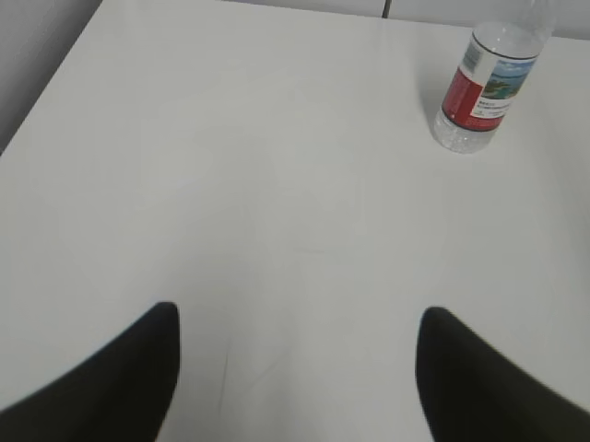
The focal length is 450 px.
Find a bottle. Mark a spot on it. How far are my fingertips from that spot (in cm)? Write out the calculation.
Where the fingertips would meet: pixel (305, 339), depth ≈ 12.0 cm
Bottle: pixel (504, 48), depth ≈ 39.9 cm
Forward = object depth - fingertip depth = 39.9 - 12.0 = 27.9 cm
Right of the fingertips ≈ 18.0 cm
Down from the fingertips ≈ -17.3 cm
Total distance = √(forward² + right² + down²) = √(27.9² + 18.0² + (-17.3)²) = 37.4 cm
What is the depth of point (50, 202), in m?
0.41
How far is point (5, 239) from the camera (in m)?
0.38
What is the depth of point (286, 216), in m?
0.42
